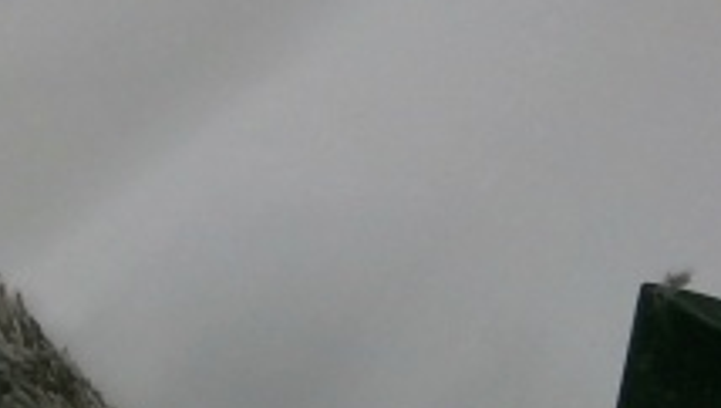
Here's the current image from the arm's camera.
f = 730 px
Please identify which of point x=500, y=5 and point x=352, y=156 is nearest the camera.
point x=352, y=156
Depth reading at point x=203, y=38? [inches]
8.6
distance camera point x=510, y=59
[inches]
9.2
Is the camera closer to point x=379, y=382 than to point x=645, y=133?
yes
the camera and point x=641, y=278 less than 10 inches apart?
yes
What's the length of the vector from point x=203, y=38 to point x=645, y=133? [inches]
5.0
